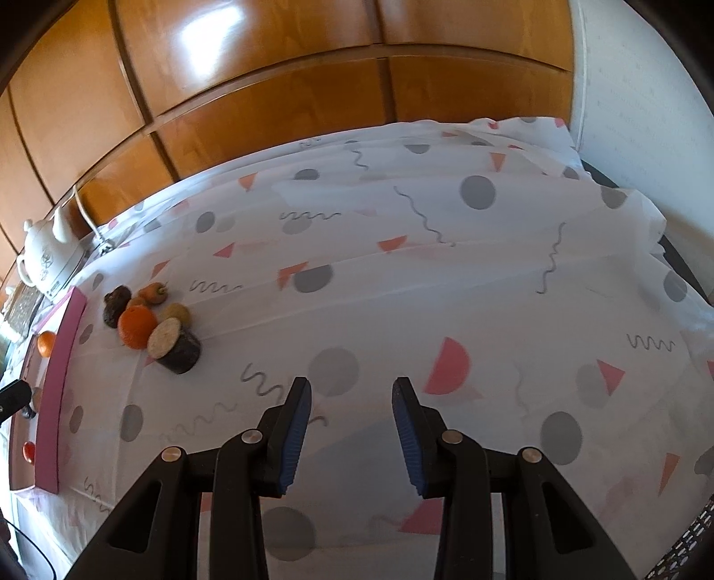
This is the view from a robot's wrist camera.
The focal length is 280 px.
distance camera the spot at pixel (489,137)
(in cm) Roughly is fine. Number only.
29

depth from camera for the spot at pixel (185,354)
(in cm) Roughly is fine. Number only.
17

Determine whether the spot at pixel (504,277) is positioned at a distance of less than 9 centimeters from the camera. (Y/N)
N

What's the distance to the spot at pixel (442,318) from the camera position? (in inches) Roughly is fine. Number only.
6

